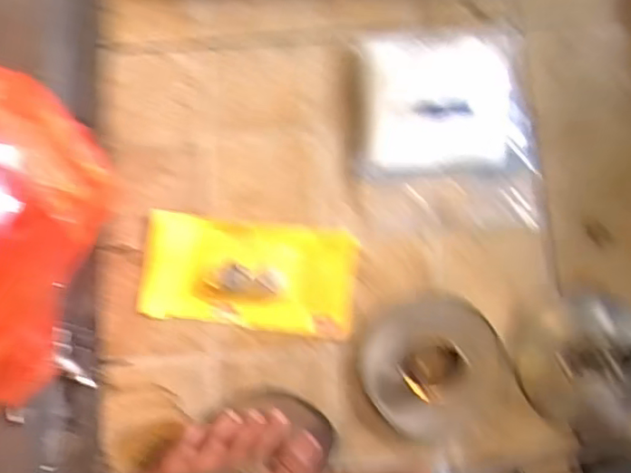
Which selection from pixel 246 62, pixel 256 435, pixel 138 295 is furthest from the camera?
pixel 246 62

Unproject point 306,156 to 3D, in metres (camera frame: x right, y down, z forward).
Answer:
(-0.008, -0.075, 0.541)

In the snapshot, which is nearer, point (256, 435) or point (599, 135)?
point (256, 435)

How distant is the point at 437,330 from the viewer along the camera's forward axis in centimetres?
49.4

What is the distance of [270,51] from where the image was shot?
56.9 cm

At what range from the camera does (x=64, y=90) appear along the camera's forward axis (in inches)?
21.90

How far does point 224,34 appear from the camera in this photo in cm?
57.8

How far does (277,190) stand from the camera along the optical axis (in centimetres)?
54.0

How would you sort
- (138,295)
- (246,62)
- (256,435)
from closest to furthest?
(256,435)
(138,295)
(246,62)

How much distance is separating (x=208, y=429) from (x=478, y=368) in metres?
0.228

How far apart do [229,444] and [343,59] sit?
357 millimetres

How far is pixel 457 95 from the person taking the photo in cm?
51.5

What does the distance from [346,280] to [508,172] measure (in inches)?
6.85

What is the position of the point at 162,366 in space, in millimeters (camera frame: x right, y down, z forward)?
(-133, 113, 506)

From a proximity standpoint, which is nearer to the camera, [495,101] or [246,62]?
[495,101]

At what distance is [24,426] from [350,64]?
0.421m

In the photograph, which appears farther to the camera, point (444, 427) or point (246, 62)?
point (246, 62)

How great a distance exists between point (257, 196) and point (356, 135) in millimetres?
107

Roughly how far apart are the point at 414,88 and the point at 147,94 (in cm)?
25.3

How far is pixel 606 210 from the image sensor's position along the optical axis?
1.705 ft

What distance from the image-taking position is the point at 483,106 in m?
0.513

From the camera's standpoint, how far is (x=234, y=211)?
53.9 cm

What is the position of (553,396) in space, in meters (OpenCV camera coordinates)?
(0.214, 0.144, 0.527)
